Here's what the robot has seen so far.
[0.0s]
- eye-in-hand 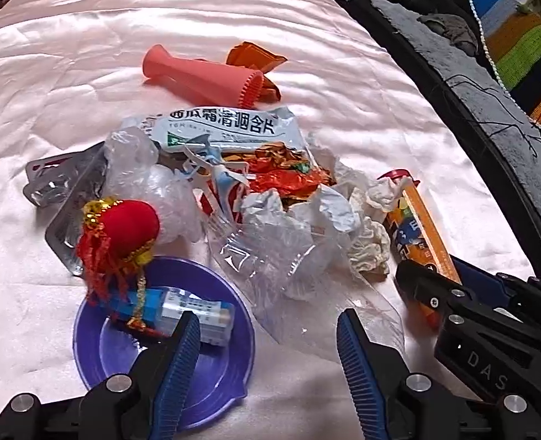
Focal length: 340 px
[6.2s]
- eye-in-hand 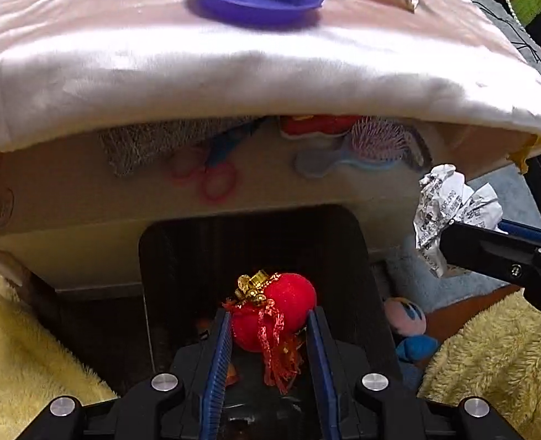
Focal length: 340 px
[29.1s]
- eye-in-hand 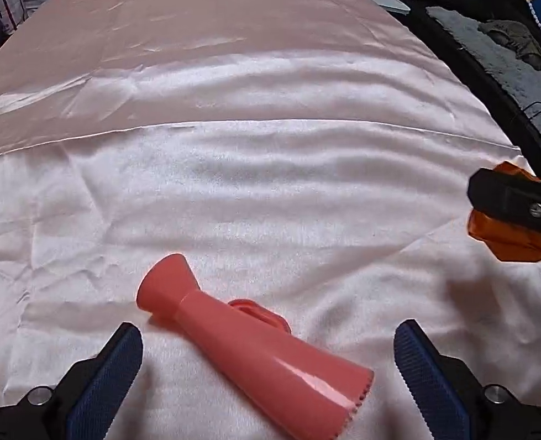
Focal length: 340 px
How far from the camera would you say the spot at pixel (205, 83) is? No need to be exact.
23cm
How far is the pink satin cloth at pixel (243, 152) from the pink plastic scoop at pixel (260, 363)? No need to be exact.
12cm
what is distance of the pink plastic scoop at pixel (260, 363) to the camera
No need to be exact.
11cm
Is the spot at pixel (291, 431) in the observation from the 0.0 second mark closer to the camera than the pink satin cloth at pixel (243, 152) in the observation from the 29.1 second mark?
yes
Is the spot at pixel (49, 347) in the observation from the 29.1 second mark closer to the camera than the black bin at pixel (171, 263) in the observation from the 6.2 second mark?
yes
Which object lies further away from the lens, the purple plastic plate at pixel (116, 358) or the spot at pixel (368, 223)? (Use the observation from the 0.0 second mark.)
the spot at pixel (368, 223)
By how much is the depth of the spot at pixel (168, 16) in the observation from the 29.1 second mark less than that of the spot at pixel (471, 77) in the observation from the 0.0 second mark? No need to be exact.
71cm
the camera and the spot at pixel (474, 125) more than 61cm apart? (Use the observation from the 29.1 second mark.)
no
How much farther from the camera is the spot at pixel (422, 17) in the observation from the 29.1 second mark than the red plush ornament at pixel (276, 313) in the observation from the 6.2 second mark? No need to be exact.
96cm
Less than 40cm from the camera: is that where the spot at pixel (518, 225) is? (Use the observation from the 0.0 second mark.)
no
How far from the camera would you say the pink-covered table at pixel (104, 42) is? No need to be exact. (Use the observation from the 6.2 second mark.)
12cm
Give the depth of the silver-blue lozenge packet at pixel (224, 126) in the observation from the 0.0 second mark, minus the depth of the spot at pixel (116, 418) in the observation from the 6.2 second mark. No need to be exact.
14cm
